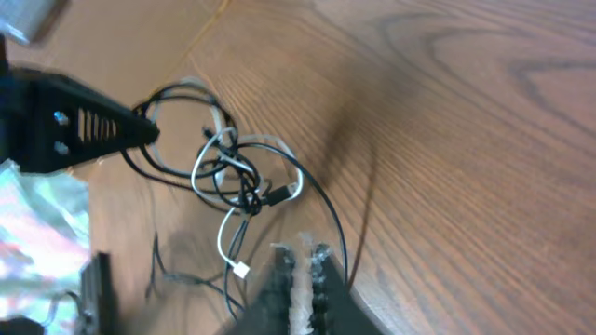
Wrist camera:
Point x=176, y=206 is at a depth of 53.6cm.
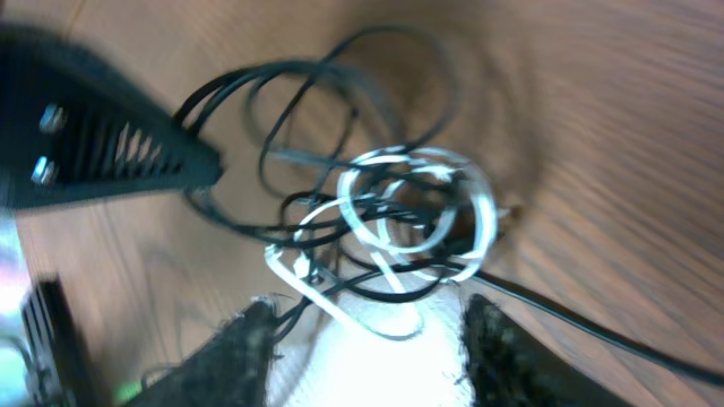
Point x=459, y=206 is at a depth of 23.2cm.
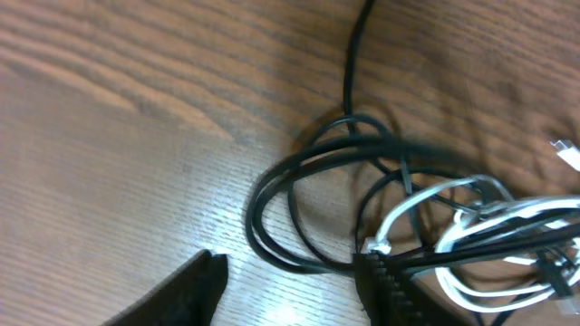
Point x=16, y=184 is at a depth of 18.6cm.
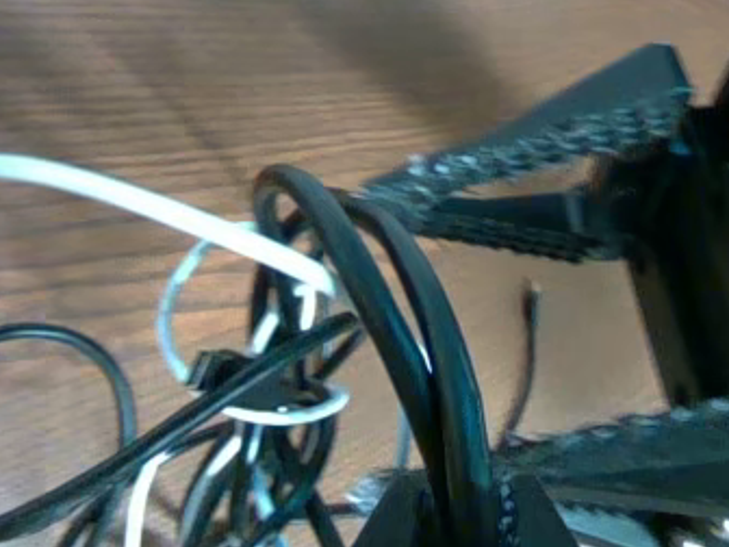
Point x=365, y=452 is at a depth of 39.2cm.
